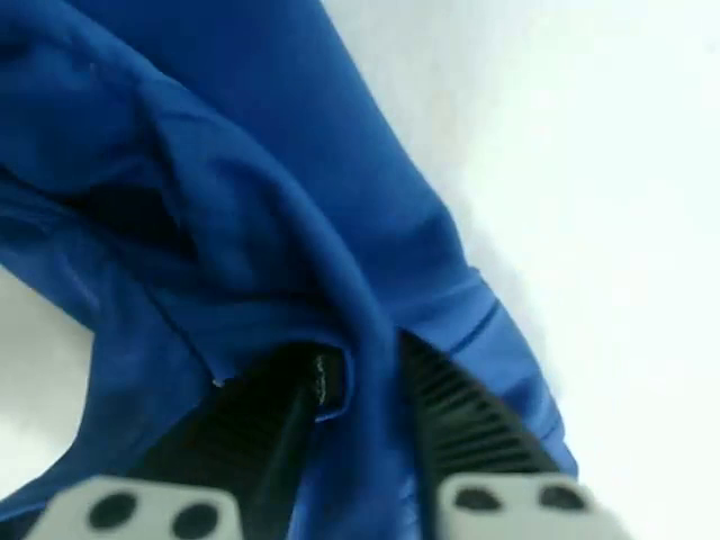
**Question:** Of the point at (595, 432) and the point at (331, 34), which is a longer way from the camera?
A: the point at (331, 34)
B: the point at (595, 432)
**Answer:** B: the point at (595, 432)

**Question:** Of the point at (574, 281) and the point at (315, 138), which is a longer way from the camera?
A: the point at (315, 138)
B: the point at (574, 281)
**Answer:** B: the point at (574, 281)

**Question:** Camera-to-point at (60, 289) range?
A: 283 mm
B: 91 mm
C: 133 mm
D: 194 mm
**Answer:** C: 133 mm

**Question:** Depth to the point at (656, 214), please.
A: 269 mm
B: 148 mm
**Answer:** B: 148 mm

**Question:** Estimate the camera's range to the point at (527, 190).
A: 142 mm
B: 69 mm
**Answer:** A: 142 mm

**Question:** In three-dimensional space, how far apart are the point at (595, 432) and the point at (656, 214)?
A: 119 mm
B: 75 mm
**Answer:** B: 75 mm

